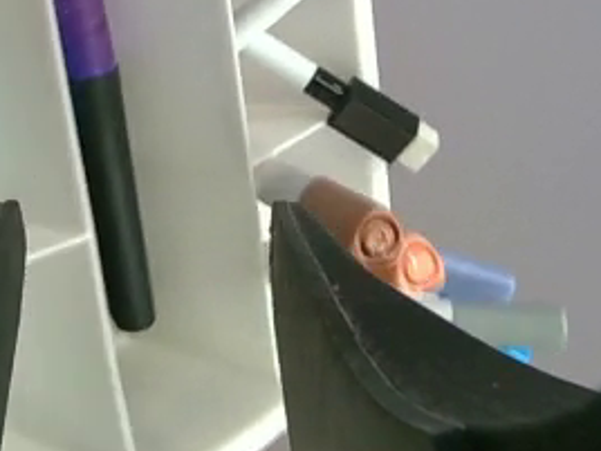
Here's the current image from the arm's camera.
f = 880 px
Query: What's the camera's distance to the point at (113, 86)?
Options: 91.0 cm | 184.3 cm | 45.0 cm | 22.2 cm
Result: 22.2 cm
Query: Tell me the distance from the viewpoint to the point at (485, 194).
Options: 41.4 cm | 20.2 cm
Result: 41.4 cm
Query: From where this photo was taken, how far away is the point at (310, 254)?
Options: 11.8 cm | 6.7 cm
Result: 11.8 cm
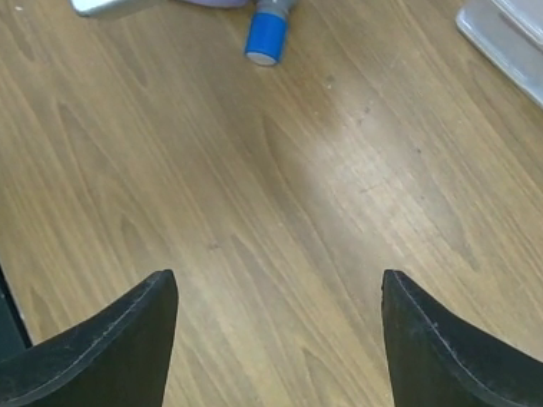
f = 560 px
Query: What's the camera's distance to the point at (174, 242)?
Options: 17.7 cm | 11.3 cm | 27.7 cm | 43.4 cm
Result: 43.4 cm
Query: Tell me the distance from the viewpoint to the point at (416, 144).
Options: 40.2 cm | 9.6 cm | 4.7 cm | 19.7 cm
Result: 40.2 cm
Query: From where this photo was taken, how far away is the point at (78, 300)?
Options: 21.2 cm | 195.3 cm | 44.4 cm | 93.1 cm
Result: 44.4 cm
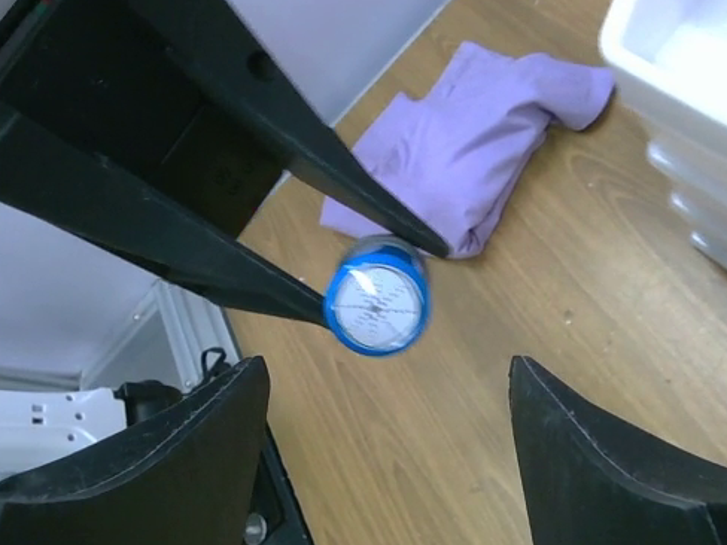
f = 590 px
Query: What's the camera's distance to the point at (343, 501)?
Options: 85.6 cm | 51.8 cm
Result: 51.8 cm
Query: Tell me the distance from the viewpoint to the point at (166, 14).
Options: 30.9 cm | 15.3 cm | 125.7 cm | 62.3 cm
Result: 15.3 cm
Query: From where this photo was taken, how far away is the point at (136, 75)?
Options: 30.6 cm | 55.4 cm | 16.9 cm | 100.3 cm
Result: 16.9 cm
